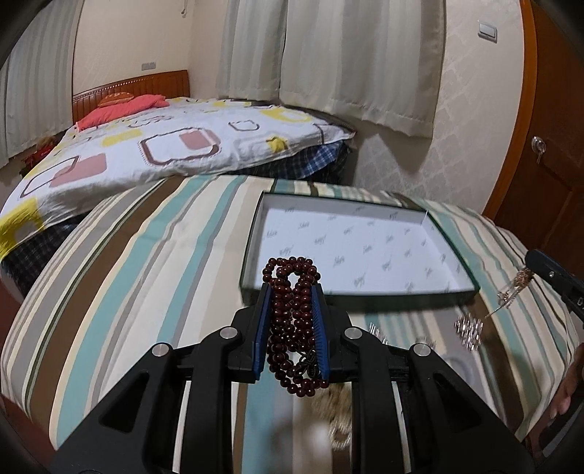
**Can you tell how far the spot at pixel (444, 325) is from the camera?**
The spot at pixel (444, 325) sits about 22.7 cm away.

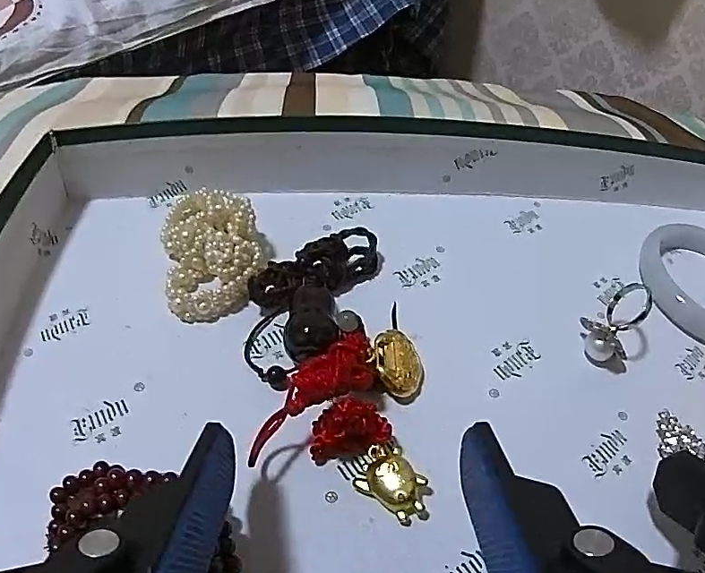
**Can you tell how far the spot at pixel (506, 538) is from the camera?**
The spot at pixel (506, 538) sits about 8.4 cm away.

